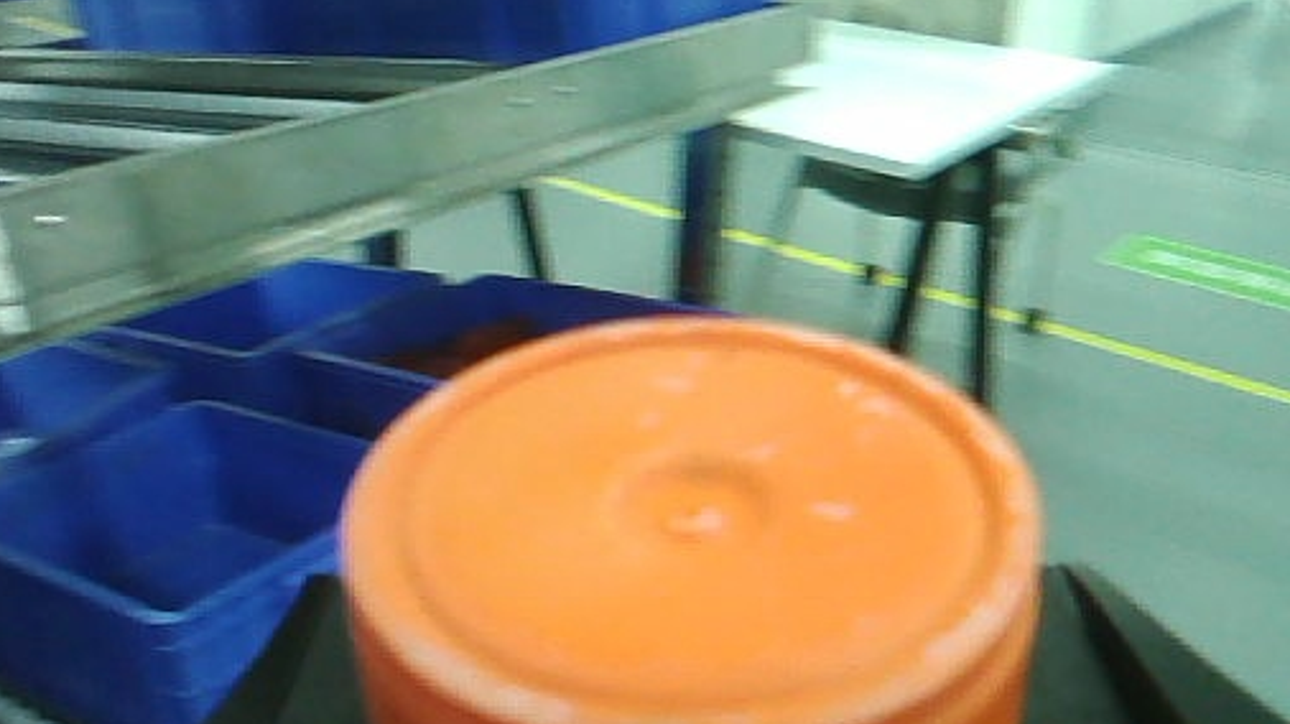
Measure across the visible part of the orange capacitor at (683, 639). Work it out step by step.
Real span ≈ 4.3 cm
Edges: (355, 639), (1033, 639)
Span in pixels = 1033 - 355 = 678 px
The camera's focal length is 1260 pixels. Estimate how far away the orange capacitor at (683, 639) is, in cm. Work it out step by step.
Depth = focal length · real span / span in pixels = 1260 · 4.3 / 678 = 8.0 cm
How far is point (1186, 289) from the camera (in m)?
4.795
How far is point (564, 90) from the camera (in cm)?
104.8
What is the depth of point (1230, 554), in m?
3.214
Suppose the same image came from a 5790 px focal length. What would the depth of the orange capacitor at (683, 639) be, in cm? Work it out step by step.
Depth = focal length · real span / span in pixels = 5790 · 4.3 / 678 = 36.7 cm
